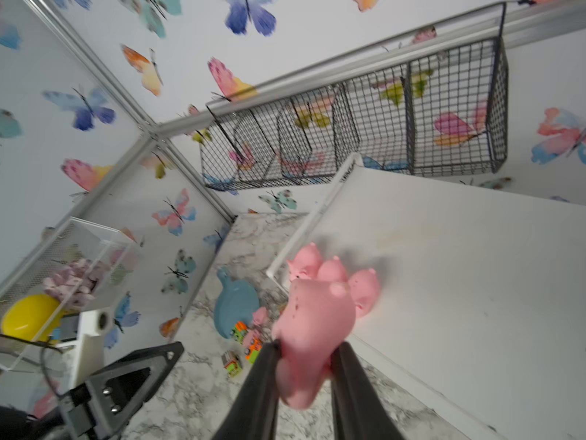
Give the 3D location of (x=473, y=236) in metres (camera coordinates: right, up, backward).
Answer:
(0.177, -0.015, -0.237)

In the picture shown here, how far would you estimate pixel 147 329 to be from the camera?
780 mm

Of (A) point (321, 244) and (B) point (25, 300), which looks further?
(B) point (25, 300)

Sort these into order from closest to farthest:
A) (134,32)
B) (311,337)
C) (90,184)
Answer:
1. (311,337)
2. (134,32)
3. (90,184)

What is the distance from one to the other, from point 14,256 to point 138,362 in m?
0.49

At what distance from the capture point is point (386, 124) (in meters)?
0.49

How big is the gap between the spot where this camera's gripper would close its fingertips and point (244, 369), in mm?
606

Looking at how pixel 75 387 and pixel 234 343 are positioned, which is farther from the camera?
pixel 234 343

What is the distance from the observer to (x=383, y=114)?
1.557ft

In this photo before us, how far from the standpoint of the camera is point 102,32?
0.57 meters

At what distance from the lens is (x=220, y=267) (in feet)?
2.81

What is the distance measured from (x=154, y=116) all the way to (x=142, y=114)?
3.3 centimetres

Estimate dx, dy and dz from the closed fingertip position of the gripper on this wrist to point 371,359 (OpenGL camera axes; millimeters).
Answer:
(67, -66, -123)

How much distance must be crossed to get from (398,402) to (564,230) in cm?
39.5

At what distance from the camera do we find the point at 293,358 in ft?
0.29

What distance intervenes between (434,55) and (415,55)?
1.02 inches

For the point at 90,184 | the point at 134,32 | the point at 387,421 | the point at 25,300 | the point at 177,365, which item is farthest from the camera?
the point at 177,365

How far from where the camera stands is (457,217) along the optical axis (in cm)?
25.4

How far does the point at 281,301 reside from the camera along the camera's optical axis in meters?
0.68

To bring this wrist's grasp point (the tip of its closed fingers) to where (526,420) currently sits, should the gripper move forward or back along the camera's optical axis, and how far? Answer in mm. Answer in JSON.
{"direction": "forward", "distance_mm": 61}

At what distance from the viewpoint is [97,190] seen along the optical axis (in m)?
0.65

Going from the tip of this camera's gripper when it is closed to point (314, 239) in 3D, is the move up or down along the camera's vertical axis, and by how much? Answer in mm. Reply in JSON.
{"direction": "up", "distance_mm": 26}

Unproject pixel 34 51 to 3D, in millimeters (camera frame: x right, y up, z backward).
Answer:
(-574, 348, -560)

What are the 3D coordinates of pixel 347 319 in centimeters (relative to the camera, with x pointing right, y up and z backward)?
(2.1, -3.6, -9.6)

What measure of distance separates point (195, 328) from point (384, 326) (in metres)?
0.68

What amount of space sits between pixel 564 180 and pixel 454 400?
0.53 metres

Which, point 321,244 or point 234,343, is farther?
point 234,343
